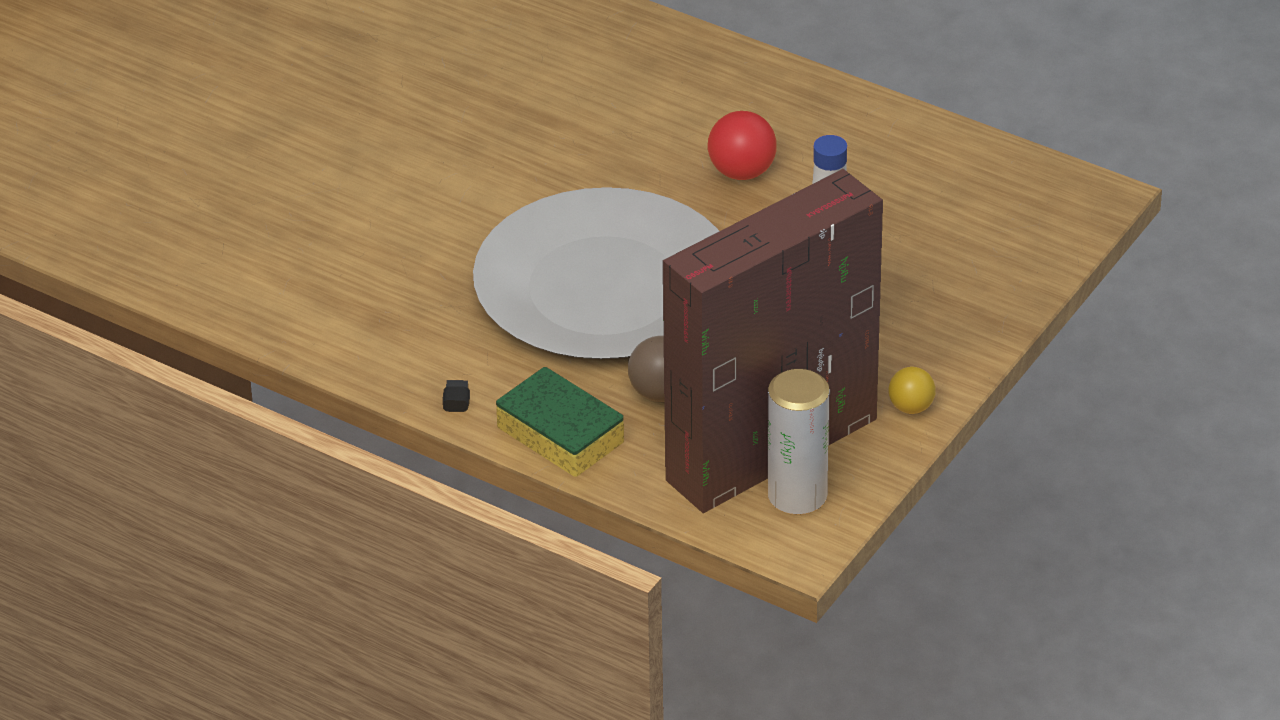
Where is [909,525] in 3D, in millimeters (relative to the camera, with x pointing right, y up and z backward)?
(315, -193, -5217)

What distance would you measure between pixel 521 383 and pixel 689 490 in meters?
0.196

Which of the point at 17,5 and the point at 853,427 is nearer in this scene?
the point at 853,427

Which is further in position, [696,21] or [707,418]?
[696,21]

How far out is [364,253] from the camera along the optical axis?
13.919 ft

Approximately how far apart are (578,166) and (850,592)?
96.9 cm

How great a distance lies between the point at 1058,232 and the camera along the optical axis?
167.38 inches

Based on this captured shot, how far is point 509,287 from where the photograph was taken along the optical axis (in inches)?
164.85

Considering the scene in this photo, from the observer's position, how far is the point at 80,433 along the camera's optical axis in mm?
3831

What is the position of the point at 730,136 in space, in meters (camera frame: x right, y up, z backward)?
(0.087, 0.214, -4.273)

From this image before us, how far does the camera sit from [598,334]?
414.5 cm

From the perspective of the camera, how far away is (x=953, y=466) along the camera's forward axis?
5.291 metres

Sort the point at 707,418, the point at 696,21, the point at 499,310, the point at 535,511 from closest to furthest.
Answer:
the point at 707,418
the point at 499,310
the point at 696,21
the point at 535,511

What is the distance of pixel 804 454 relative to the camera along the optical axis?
3.913 meters

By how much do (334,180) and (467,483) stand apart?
3.322ft

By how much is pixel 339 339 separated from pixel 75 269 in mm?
276

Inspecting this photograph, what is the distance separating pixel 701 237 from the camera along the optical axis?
166.45 inches
